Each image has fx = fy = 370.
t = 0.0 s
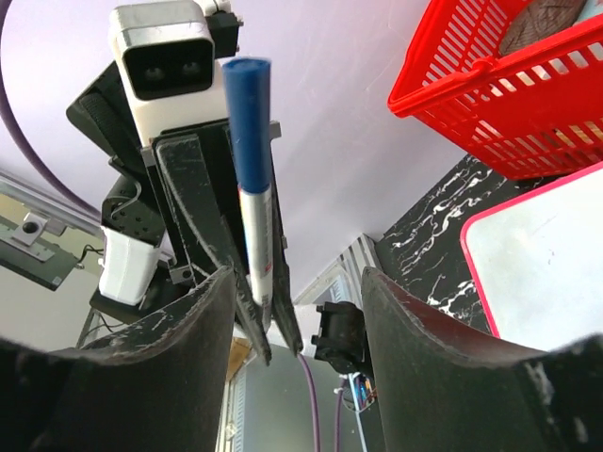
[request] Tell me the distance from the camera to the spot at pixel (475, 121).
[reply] Around 45.2 cm.
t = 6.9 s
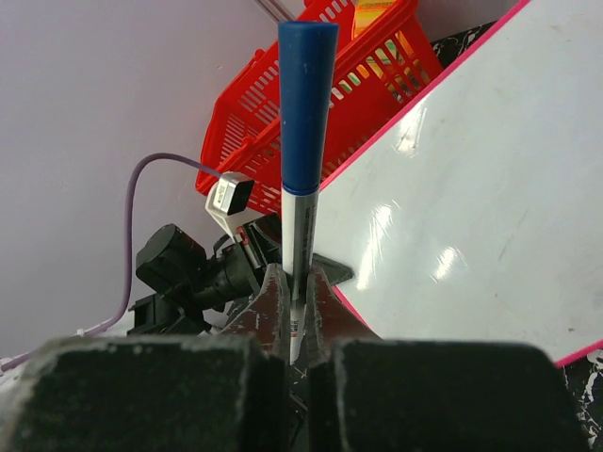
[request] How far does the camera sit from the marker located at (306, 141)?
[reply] Around 9.2 cm.
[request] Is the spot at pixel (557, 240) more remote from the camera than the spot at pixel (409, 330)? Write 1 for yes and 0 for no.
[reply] 0
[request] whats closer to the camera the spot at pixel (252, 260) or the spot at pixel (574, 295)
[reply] The spot at pixel (574, 295).
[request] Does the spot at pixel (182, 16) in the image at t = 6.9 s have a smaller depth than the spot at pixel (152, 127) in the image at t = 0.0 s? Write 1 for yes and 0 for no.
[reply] 0
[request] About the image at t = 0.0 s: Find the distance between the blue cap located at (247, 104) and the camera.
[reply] Around 9.5 cm.
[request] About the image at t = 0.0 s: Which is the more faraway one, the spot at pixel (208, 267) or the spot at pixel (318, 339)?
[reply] The spot at pixel (318, 339).
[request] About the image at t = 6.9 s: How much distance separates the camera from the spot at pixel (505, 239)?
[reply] Around 32.8 cm.
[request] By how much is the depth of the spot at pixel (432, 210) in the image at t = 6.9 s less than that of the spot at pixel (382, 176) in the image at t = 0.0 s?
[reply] 39.4 cm.
